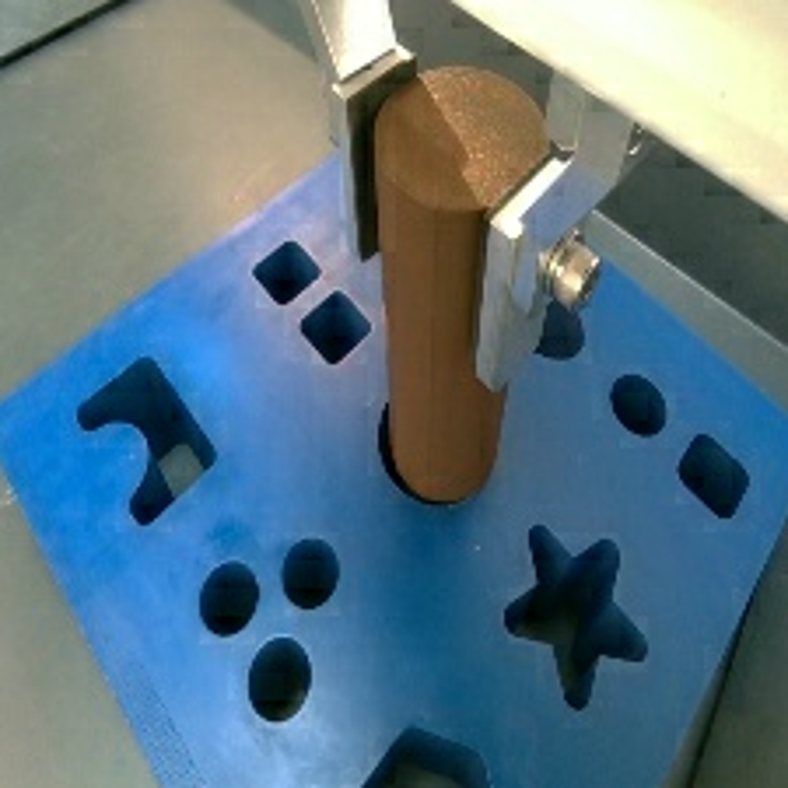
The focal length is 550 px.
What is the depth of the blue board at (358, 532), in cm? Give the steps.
True size ≈ 25.2 cm
Edge pixels: (30, 383), (706, 691)
Size in pixels = √((706 − 30)² + (691 − 383)²) = 743 px
Depth = focal length × true size / size in pixels = 550 × 25.2 / 743 = 18.7 cm
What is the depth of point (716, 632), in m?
0.179
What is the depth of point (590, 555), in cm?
19.3
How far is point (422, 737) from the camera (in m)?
0.164
